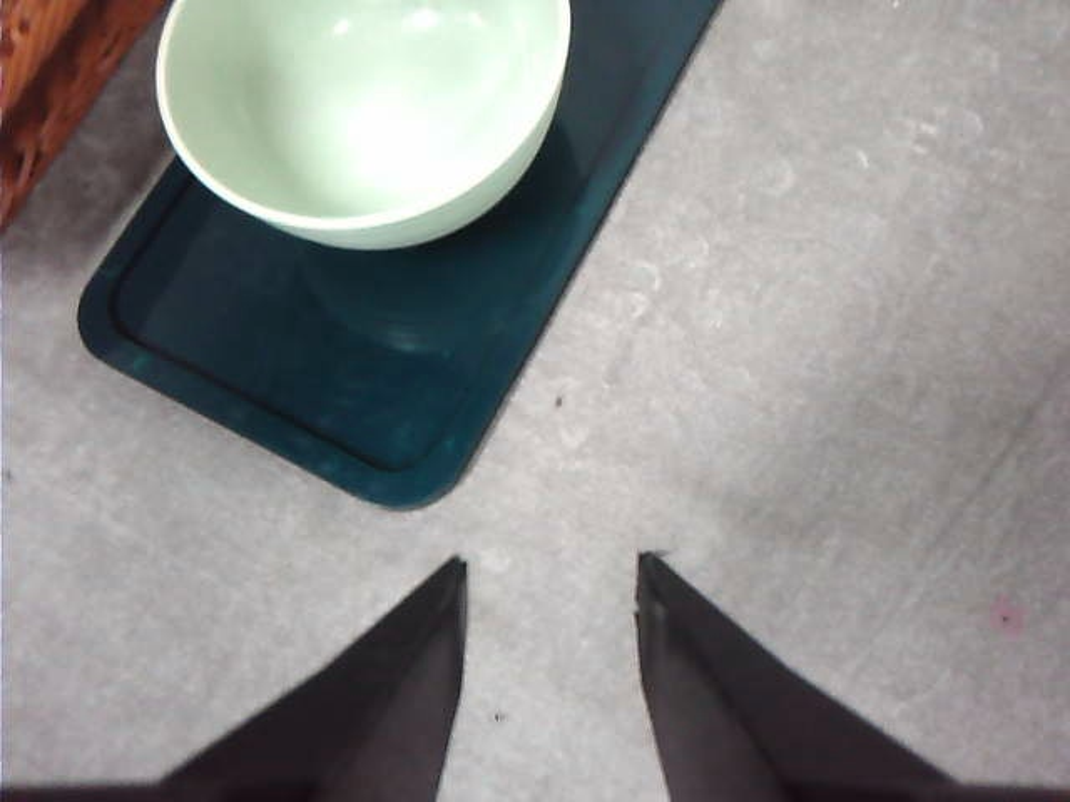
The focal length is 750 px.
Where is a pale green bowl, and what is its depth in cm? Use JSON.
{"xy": [361, 124], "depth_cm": 29.3}
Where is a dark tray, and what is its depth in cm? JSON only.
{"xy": [365, 366], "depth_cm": 27.3}
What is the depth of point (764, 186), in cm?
28.1
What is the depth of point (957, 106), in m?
0.283
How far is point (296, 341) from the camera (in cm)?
27.8
